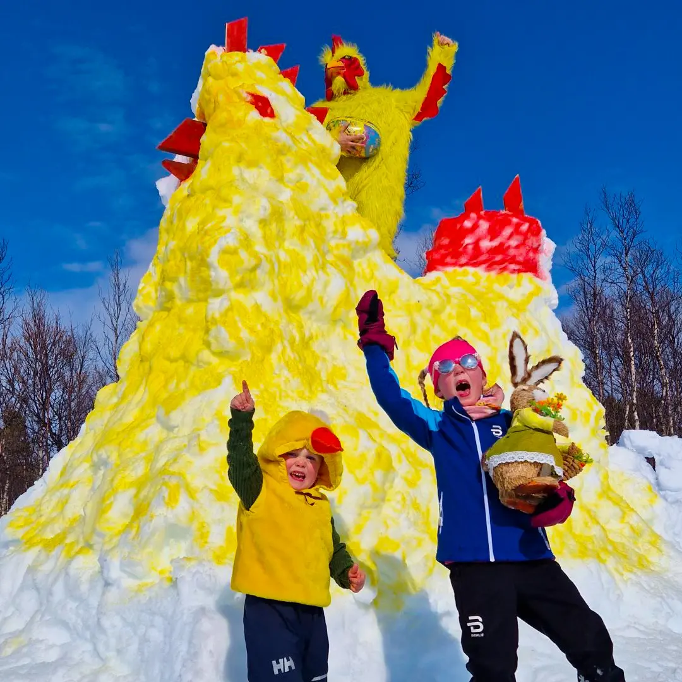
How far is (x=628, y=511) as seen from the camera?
434cm

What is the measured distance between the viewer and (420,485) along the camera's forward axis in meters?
3.43

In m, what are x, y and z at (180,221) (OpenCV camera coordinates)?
(-0.94, -0.70, 3.59)

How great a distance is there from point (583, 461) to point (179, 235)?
251 cm

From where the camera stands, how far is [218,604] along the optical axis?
8.30ft

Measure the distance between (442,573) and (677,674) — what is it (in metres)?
1.12

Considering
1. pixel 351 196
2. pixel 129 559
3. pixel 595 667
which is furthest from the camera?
pixel 351 196

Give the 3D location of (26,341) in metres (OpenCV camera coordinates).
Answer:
(-6.73, 0.01, 13.12)

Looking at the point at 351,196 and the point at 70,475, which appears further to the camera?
the point at 351,196

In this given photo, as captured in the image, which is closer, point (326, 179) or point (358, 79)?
point (326, 179)

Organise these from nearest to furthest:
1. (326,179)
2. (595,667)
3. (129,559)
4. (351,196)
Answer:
(595,667), (129,559), (326,179), (351,196)

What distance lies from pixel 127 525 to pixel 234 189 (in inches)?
73.4

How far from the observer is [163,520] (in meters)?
2.72

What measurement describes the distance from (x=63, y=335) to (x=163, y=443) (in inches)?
486

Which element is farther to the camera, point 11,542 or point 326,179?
point 326,179

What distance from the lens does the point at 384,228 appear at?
15.6 feet

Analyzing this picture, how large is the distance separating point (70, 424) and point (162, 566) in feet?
37.8

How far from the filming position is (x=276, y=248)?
11.6ft

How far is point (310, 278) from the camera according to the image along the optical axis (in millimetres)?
3639

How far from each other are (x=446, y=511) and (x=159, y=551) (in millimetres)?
1386

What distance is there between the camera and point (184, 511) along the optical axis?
2.75m

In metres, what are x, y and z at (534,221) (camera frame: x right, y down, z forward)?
(1.57, -0.96, 4.97)

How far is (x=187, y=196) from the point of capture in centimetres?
368
